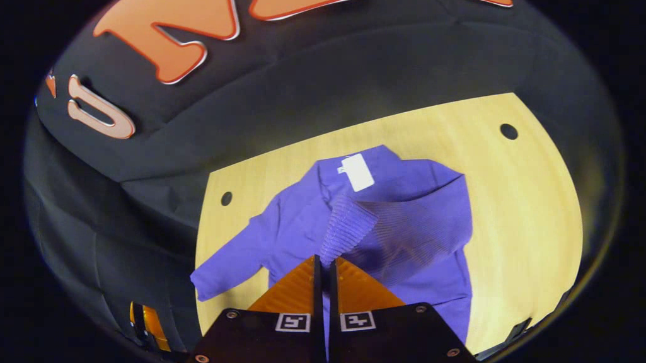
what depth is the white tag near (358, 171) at 46.1 cm
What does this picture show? A gripper with orange fingertips reaches toward a purple long-sleeved garment with a white tag, laid on a light wooden tabletop in front of a black backdrop.
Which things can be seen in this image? A purple garment with a white tag, a light wood tabletop with two dark round spots, a black backdrop with orange lettering, and a gripper with orange tips and black-and-white markers.
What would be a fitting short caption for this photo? Gripper over a garment on a table
